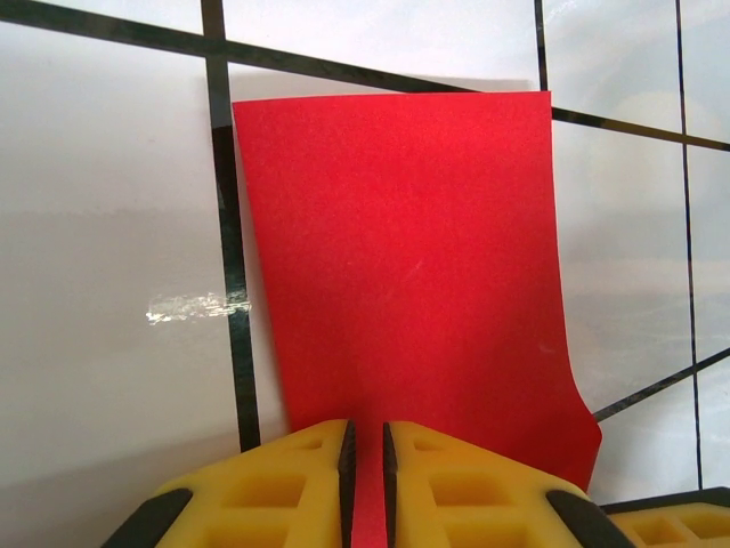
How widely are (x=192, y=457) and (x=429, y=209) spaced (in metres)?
0.072

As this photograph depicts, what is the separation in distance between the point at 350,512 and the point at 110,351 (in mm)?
54

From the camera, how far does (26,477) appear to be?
6.6 cm

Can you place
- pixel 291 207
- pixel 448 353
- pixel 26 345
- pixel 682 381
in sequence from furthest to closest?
pixel 682 381 → pixel 448 353 → pixel 291 207 → pixel 26 345

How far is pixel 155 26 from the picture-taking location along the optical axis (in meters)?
0.076

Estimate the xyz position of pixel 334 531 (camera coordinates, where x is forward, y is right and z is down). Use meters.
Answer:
(0.064, -0.004, 0.036)

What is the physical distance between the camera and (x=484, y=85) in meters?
0.122

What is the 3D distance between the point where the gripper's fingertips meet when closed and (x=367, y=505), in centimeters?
1.8

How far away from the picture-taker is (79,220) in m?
0.070

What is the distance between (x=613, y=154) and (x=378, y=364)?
0.121m

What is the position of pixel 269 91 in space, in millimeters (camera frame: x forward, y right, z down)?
(87, -18, -36)

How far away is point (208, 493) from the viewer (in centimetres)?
6.3

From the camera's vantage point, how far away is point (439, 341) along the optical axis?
11.1cm

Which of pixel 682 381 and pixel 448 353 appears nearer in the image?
pixel 448 353

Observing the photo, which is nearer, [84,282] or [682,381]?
[84,282]

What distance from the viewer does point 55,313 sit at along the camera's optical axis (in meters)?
0.068

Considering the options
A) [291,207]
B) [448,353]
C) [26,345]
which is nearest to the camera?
[26,345]

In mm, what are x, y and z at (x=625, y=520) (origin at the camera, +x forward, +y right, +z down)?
(108, 64, 59)

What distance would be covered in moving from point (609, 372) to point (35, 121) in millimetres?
172

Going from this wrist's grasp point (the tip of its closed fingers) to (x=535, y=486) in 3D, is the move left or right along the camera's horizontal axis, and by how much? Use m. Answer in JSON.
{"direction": "right", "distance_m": 0.023}

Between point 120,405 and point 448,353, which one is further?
point 448,353

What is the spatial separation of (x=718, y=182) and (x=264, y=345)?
0.235 meters

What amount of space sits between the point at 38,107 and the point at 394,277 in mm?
71

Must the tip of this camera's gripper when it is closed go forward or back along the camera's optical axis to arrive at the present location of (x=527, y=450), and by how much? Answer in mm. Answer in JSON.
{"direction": "forward", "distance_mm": 37}

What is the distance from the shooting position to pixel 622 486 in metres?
0.161

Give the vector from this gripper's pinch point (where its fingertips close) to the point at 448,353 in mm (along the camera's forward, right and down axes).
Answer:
(19, 20, -15)

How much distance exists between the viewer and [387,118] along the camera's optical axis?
100mm
